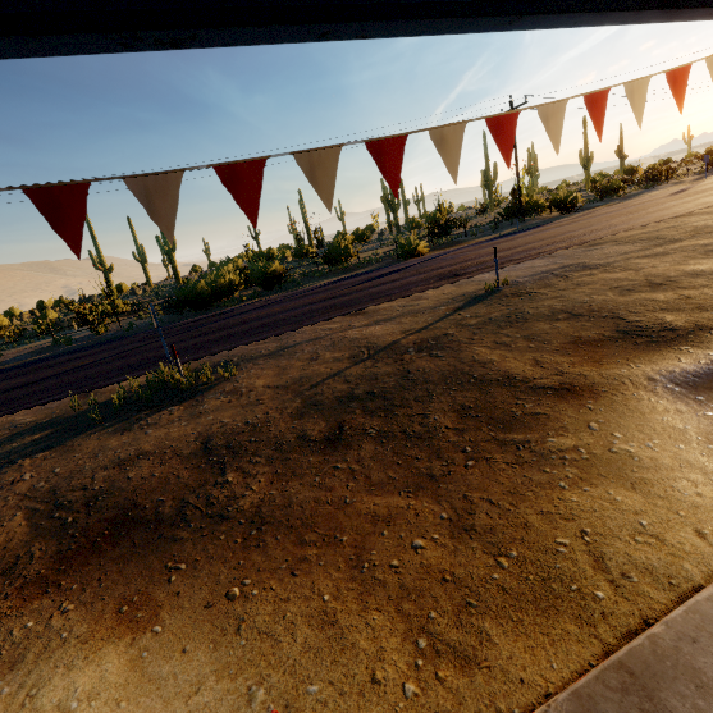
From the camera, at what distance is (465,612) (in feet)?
9.79

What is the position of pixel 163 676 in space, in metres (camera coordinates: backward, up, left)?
(-2.91, -2.22, 1.35)

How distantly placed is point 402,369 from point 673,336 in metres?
4.22

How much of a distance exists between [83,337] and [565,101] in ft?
72.7

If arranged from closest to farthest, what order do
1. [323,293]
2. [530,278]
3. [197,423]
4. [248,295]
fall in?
1. [197,423]
2. [530,278]
3. [323,293]
4. [248,295]

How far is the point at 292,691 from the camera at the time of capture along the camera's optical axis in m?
2.66

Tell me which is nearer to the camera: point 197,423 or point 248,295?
point 197,423

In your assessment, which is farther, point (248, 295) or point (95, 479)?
point (248, 295)

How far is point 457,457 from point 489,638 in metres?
2.03

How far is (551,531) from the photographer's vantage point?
11.5 feet

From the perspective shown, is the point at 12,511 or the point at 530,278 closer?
the point at 12,511

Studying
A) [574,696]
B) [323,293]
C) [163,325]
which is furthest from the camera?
[163,325]

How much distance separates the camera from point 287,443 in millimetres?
5587

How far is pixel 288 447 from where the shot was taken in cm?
550

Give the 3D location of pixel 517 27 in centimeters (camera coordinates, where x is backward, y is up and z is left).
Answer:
(-321, 263, -129)

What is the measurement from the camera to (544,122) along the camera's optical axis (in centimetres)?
320

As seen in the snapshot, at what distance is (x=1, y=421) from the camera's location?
893cm

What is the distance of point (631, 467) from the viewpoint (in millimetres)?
4074

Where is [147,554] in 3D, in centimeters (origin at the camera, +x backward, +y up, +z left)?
(-405, -194, 206)

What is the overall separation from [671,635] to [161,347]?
13389 mm

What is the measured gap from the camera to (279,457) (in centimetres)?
532

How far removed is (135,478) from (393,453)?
345 centimetres

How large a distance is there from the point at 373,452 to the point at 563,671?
2.81 m
